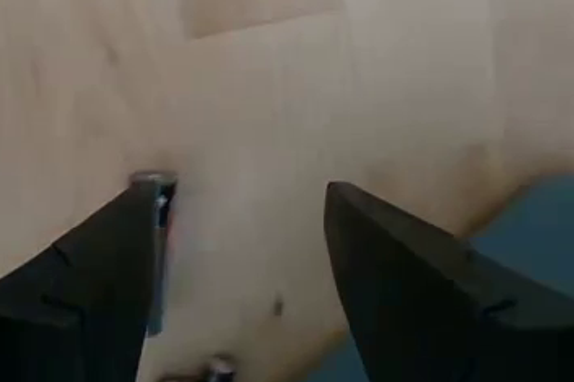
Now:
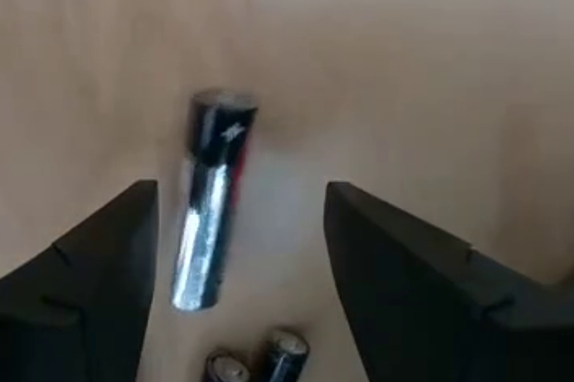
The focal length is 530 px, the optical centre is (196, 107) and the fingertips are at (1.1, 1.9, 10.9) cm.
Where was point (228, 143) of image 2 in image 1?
[159, 209]
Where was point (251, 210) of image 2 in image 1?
[180, 258]
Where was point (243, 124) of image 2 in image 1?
[166, 195]
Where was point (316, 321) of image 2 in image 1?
[241, 348]
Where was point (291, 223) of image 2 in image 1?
[213, 266]
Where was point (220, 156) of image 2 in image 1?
[154, 219]
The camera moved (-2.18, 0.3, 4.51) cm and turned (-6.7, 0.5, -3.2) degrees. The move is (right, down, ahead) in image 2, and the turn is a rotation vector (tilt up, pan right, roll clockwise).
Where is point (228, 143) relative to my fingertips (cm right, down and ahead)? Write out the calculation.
Same point in image 1: (159, 209)
Lens distortion: small
Corrected for the turn = (159, 209) rotated by (6.7, -0.5, 3.2) degrees = (151, 144)
Shift in x = 151 - 228 = -77 px
Pixels from centre = 151 - 196 = -45 px
Depth = (focal length · move right - pixels from centre · move ahead) / shift = (530 · (-2.18) - (-45) · 4.51) / (-77) = (-1155.4 - (-202.95)) / (-77) = -952.45 / (-77) = 12.4 cm
Right of the camera = (x - centre x) · depth / focal length = (228 - 196) · 12.4 / 530 = 0.7 cm
Down from the camera = (y - centre y) · depth / focal length = (143 - 107) · 12.4 / 530 = 0.8 cm
Offset = (right, down, depth) - fingertips = (0.7, 0.8, 12.4) - (1.1, 1.9, 10.9) = (-0.4, -1.1, 1.5) cm
Would the fingertips close on that exact spot? no
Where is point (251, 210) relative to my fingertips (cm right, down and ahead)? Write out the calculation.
Same point in image 1: (180, 258)
Lens distortion: small
Corrected for the turn = (180, 258) rotated by (6.7, -0.5, 3.2) degrees = (169, 192)
Shift in x = 169 - 251 = -82 px
Pixels from centre = 169 - 196 = -27 px
Depth = (focal length · move right - pixels from centre · move ahead) / shift = (530 · (-2.18) - (-27) · 4.51) / (-82) = (-1155.4 - (-121.77)) / (-82) = -1033.63 / (-82) = 12.6 cm
Right of the camera = (x - centre x) · depth / focal length = (251 - 196) · 12.6 / 530 = 1.3 cm
Down from the camera = (y - centre y) · depth / focal length = (210 - 107) · 12.6 / 530 = 2.4 cm
Offset = (right, down, depth) - fingertips = (1.3, 2.4, 12.6) - (1.1, 1.9, 10.9) = (0.2, 0.5, 1.7) cm
Would the fingertips close on that exact spot? maybe
